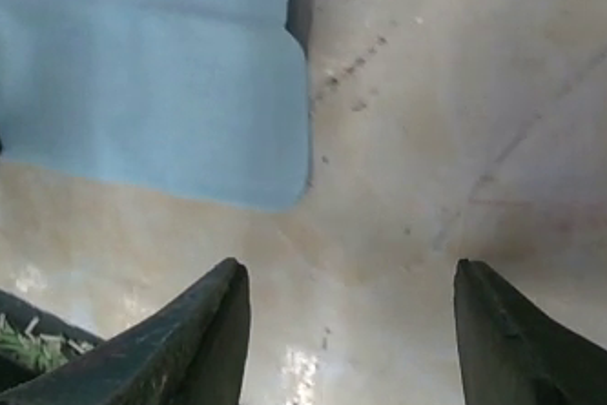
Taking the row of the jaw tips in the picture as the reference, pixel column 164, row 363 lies below it.
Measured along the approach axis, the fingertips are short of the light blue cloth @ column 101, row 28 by 6.7 cm.
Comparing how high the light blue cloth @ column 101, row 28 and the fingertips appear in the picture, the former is higher.
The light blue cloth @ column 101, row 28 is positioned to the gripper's left.
